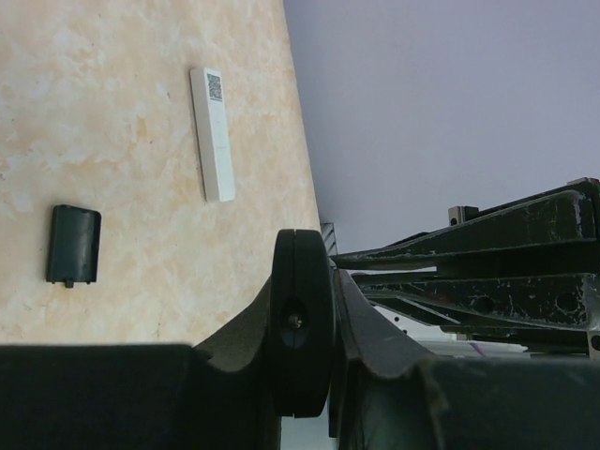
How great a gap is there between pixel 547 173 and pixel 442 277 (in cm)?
65.3

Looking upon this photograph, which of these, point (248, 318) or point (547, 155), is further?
point (547, 155)

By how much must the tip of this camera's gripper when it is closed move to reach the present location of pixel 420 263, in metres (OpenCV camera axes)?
(0.054, 0.000, 0.046)

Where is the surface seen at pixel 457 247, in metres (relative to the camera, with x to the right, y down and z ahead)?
(0.074, 0.011, 0.188)

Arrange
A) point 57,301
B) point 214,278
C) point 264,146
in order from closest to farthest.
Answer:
point 57,301 → point 214,278 → point 264,146

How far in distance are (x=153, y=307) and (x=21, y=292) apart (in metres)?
0.128

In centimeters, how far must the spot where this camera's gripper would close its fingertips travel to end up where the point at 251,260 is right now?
42.5

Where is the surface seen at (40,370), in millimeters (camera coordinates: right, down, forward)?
(-21, 12, 33)

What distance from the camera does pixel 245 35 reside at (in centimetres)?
57.5

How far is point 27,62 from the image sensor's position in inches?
11.16

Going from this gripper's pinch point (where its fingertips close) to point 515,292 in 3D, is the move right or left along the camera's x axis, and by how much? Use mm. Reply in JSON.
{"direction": "right", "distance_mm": 88}

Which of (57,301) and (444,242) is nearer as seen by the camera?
(444,242)

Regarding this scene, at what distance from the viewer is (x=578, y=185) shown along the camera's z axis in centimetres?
16.6

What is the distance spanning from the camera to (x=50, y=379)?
0.106 feet

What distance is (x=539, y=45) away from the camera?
64.7 cm

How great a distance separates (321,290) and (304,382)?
1.9cm

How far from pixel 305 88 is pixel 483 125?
1.133ft

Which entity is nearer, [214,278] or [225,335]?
[225,335]

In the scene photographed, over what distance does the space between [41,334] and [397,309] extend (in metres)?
0.245

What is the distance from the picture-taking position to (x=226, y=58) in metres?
0.525

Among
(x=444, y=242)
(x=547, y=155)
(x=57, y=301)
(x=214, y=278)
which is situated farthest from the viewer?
(x=547, y=155)

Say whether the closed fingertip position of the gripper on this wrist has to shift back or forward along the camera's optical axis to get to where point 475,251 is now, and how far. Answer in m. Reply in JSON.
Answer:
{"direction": "forward", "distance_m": 0.035}

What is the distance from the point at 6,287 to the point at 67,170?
94 mm

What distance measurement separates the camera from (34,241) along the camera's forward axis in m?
0.283

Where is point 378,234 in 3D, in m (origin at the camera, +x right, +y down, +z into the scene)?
(0.170, 0.021, 0.870)

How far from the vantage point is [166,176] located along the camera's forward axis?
411 mm

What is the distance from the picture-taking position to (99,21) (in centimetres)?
34.2
